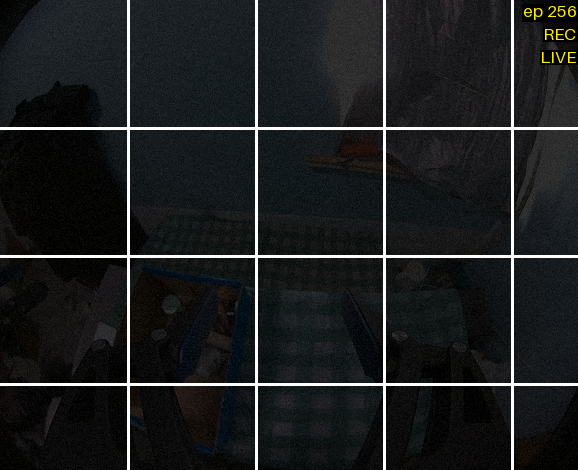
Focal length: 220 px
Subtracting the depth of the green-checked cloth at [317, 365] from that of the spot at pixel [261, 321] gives 0.064 metres.
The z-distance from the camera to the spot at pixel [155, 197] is 1.026 metres.
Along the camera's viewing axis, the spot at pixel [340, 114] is 0.621 metres out.
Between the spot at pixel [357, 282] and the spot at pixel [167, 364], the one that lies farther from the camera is the spot at pixel [357, 282].
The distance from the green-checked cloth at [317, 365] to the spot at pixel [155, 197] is 1.077 metres.
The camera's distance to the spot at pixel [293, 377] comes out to 0.355 metres.
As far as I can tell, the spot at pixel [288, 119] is 0.662 metres from the camera.
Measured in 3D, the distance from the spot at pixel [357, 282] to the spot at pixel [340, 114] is 0.629 metres.
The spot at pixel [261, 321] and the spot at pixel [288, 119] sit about 0.601 metres from each other.
